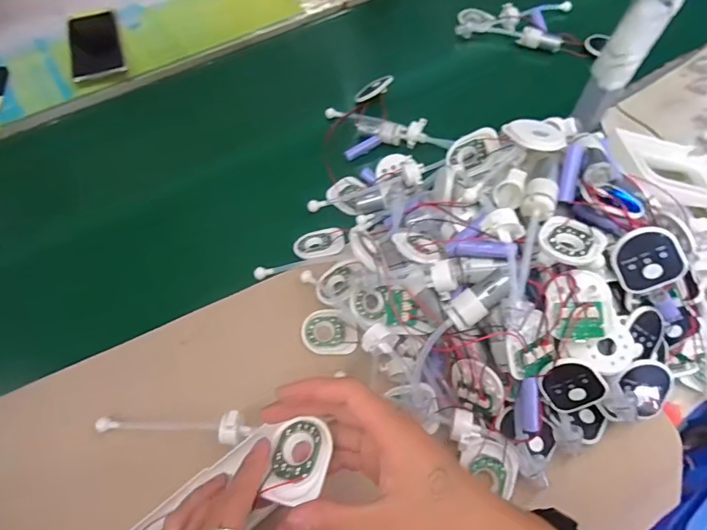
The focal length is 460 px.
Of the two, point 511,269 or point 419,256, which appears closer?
point 511,269

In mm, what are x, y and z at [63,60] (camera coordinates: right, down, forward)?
(-421, -298, 671)

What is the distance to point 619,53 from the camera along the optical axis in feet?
1.745

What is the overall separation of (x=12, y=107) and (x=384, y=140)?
512 mm

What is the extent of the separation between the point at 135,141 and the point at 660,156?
757 mm

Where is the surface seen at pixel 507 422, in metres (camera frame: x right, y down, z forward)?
(0.140, 0.143, 0.423)

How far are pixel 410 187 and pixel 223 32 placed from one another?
45.8cm

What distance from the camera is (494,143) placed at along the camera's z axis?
489 millimetres

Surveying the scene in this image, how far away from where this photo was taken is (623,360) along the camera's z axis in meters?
0.396

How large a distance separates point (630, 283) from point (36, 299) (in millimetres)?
927

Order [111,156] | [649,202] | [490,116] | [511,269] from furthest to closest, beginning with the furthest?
[490,116] > [111,156] > [649,202] > [511,269]

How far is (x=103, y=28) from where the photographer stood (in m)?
0.726

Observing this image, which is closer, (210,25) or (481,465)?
(481,465)

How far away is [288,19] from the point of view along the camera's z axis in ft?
2.549

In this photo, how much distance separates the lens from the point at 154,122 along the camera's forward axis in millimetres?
767

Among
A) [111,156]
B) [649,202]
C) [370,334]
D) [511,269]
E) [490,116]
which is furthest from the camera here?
[490,116]

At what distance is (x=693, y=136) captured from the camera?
0.646 meters

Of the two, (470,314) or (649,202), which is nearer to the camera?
(470,314)

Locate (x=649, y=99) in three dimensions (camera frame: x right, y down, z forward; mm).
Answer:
(428, -240, 675)

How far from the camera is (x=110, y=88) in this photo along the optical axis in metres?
0.673

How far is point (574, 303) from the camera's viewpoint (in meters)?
0.386

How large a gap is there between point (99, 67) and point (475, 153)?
1.806 feet

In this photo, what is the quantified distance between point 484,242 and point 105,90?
59.3 cm
